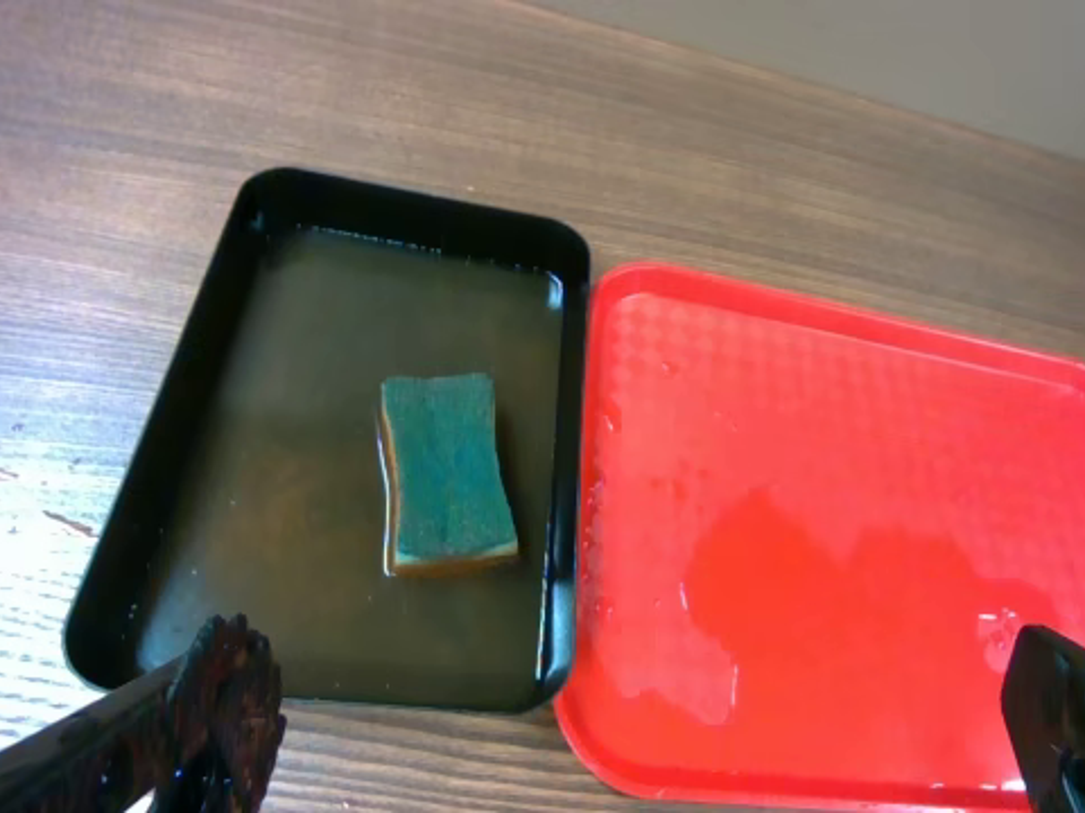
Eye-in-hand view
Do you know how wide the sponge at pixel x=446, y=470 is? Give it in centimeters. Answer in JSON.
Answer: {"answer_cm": 5.3}
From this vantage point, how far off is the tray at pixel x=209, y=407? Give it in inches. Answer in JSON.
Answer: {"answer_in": 13.7}
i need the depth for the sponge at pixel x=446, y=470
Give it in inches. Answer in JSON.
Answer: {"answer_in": 13.3}
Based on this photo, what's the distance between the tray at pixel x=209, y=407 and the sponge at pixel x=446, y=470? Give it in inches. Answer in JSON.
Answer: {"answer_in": 4.7}
